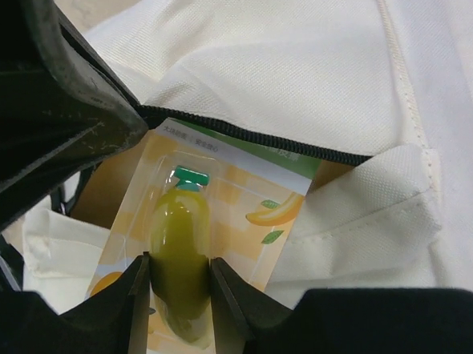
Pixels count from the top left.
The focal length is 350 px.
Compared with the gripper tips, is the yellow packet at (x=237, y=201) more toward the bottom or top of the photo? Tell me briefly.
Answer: The yellow packet at (x=237, y=201) is closer to the top edge than the gripper tips.
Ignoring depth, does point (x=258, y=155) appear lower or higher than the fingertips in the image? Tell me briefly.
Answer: In the image, point (x=258, y=155) appears higher than the fingertips.
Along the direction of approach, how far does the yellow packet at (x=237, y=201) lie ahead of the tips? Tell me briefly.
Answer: Looks like 2.0 cm.
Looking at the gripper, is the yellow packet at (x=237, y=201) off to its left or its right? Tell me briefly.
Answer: Right.
